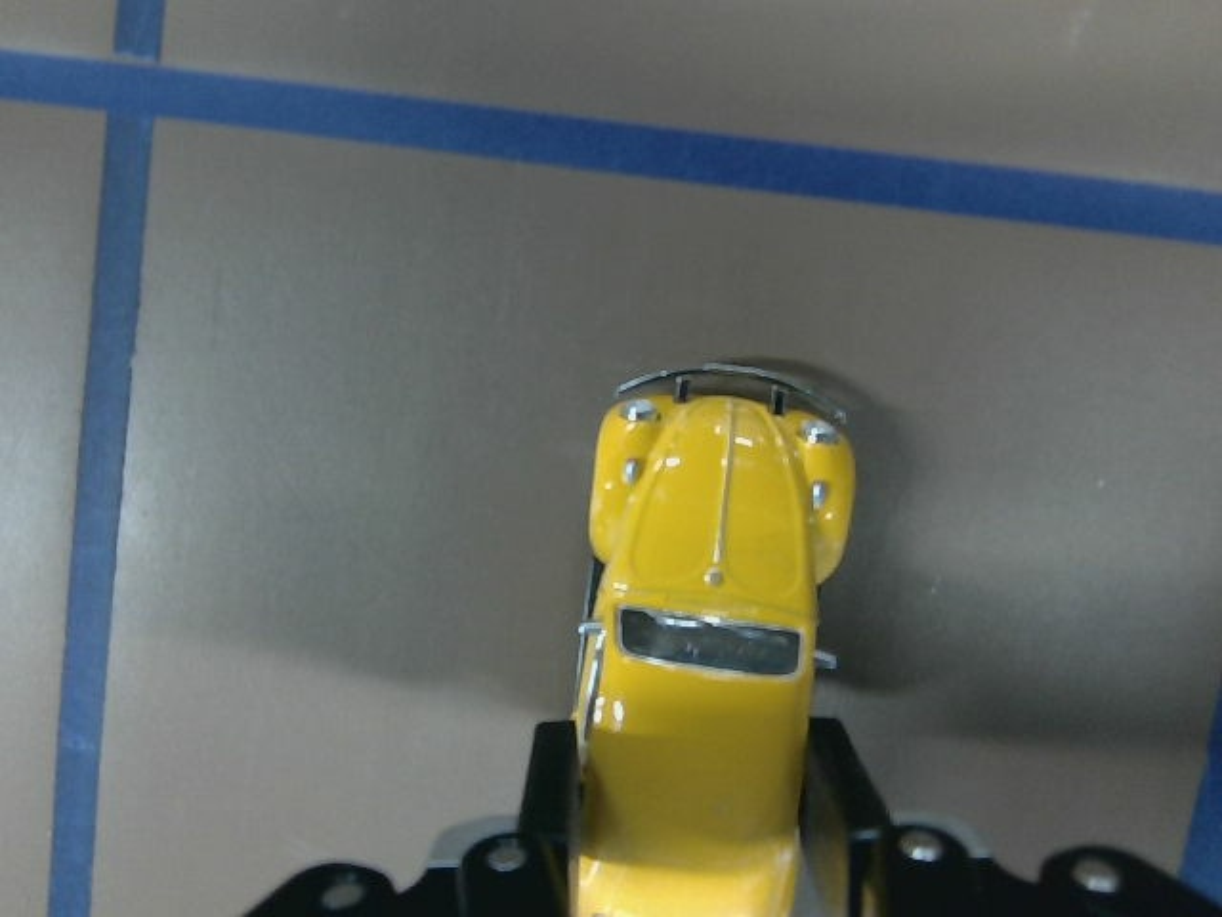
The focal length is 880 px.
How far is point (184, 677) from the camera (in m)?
0.193
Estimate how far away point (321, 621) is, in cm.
19.0
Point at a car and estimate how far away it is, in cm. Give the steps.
Position in the image: (722, 488)
Edges: (578, 632), (814, 653)
Size in the image = sqrt((814 - 578)^2 + (653 - 632)^2) = 237 px
Actual size: about 4.0 cm
Distance = focal length * actual size / size in the image = 880 * 4.0 / 237 = 14.9 cm
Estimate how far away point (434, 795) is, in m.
0.192
